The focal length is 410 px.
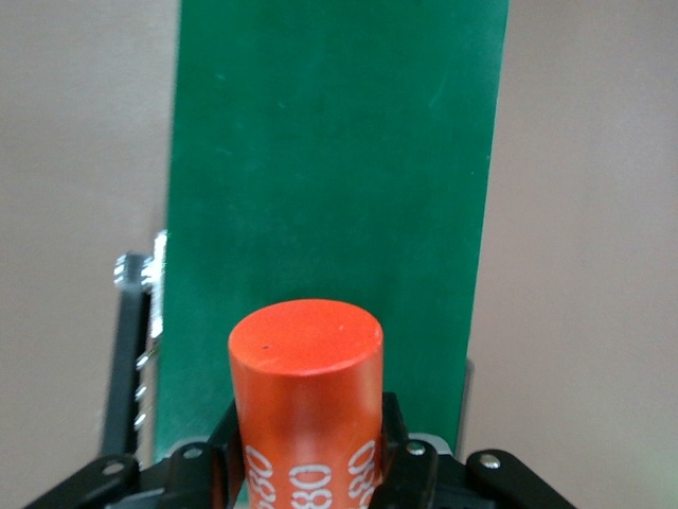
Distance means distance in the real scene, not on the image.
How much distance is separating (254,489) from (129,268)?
0.436 feet

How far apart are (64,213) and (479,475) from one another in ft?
0.797

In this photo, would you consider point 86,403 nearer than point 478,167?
No

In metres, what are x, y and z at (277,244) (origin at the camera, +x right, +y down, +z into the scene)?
(-0.029, -0.007, 0.186)

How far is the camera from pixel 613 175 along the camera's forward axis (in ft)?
0.972

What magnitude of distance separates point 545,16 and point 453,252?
0.640 ft

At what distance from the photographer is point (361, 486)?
122mm

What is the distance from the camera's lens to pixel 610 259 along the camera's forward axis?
11.90 inches

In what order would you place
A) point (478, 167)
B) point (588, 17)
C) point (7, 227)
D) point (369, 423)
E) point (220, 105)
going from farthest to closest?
point (588, 17)
point (7, 227)
point (478, 167)
point (220, 105)
point (369, 423)

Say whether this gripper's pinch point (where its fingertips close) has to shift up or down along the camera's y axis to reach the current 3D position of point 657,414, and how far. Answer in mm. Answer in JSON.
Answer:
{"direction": "down", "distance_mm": 62}

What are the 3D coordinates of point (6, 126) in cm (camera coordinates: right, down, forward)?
(-18.1, -7.1, 22.0)

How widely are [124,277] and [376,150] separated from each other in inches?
5.52

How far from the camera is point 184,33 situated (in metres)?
0.170

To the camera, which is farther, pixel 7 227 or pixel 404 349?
pixel 7 227

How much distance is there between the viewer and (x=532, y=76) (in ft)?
0.906

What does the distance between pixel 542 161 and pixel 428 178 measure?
0.137m

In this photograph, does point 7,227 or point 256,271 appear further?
point 7,227

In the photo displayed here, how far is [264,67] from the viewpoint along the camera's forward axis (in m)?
0.177

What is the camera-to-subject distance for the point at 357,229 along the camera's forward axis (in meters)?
0.191

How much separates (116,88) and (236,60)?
9.8 centimetres

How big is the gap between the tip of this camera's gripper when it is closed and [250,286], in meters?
0.062

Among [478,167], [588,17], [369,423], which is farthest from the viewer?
[588,17]

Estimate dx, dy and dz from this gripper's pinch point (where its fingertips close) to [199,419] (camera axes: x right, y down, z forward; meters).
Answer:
(-0.055, 0.011, 0.023)

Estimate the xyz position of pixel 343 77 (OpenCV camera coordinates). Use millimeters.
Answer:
(1, -81, 184)

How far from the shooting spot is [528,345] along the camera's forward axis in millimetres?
296

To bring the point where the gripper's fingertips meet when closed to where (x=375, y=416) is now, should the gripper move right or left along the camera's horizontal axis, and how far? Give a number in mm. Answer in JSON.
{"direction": "right", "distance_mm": 20}

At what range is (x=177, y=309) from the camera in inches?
7.10
